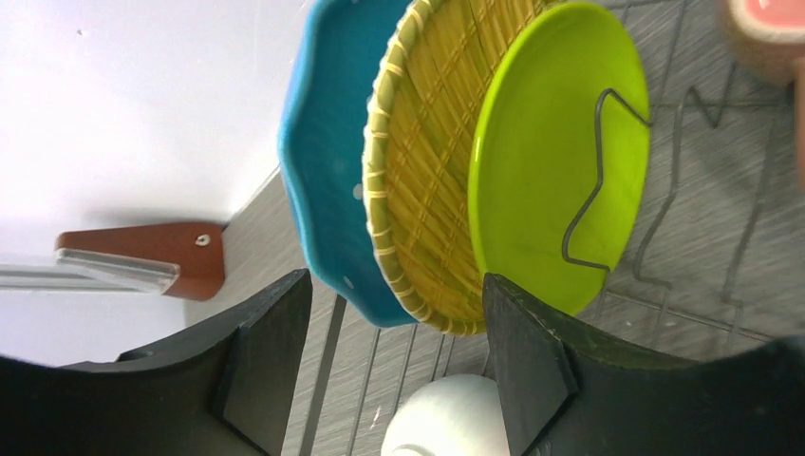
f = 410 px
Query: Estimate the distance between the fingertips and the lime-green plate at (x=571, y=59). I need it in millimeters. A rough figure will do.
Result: 124 millimetres.
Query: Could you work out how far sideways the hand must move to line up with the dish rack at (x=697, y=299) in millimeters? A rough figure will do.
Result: 163 millimetres right.
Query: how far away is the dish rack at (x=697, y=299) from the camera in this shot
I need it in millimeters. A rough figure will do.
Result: 220 millimetres.
